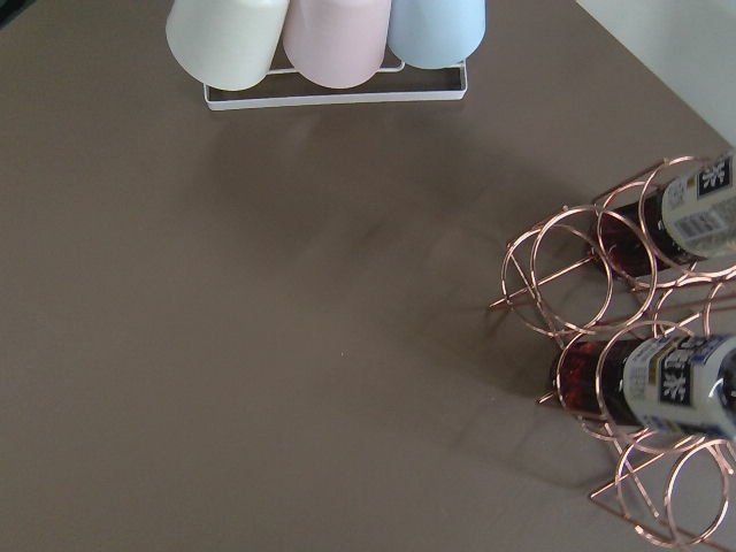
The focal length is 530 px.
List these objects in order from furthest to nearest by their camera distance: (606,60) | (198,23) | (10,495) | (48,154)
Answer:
(606,60) > (48,154) > (10,495) > (198,23)

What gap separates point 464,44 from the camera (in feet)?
1.242

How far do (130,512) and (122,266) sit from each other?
195mm

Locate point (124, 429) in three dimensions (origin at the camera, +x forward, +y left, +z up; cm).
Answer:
(42.4, 19.3, -11.9)

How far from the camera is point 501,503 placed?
17.37 inches

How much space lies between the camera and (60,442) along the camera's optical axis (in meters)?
0.418

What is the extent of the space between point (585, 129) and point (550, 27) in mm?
105

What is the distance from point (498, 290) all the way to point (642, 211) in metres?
0.128

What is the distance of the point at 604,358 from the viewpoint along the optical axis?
0.393 meters

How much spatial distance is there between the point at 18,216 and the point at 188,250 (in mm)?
140

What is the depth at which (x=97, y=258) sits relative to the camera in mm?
440

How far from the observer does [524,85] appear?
49.5cm

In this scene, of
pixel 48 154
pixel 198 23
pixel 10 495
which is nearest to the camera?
pixel 198 23

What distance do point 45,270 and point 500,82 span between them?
42.7cm

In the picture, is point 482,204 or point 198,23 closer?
point 198,23

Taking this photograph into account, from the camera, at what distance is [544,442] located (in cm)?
45.1

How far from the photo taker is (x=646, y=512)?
17.75 inches

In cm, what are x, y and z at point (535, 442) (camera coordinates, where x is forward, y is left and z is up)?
(45.1, -14.0, -13.7)

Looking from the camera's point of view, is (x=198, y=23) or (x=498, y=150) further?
(x=498, y=150)

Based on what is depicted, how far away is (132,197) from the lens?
44.9cm

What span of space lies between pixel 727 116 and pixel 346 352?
54.0 cm

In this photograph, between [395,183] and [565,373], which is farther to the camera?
[395,183]

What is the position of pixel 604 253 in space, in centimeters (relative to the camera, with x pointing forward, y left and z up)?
(46.5, -20.5, 2.2)
